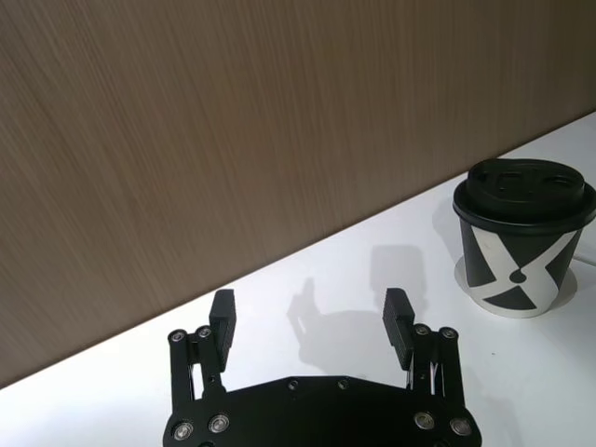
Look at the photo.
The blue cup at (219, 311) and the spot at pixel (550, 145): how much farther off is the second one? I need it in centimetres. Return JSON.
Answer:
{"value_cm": null}
